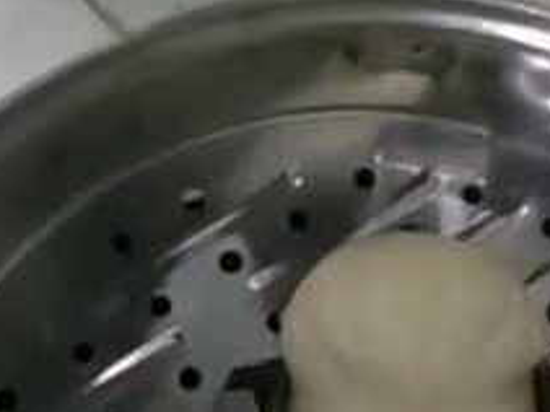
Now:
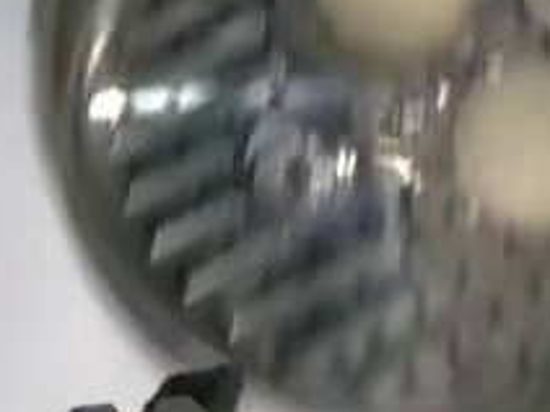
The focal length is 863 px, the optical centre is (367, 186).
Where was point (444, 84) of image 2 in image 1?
out of view
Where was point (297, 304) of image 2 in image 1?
out of view
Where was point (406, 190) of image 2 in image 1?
out of view
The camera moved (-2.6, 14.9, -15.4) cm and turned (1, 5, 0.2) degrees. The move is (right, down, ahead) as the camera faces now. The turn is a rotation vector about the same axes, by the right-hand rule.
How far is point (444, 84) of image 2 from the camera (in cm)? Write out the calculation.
Match in image 1: out of view, so can't triangulate
Depth by eye ≈ 40.7 cm
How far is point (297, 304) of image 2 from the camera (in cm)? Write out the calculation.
Match in image 1: out of view, so can't triangulate
Depth by eye ≈ 36.3 cm
